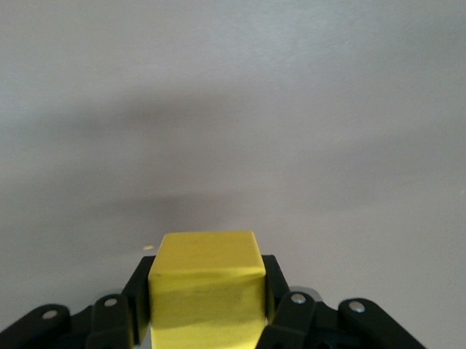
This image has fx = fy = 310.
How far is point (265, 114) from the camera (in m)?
0.271
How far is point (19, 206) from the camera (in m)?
0.286
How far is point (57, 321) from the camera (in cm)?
10.4
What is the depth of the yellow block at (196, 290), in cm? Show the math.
Real span ≈ 4.7 cm
Opposite edges: (149, 292), (265, 289)
Span in the image = sqrt((265 - 149)^2 + (292 - 289)^2) = 116 px
Distance from the camera = focal length * real span / span in the image = 310 * 4.7 / 116 = 12.6 cm
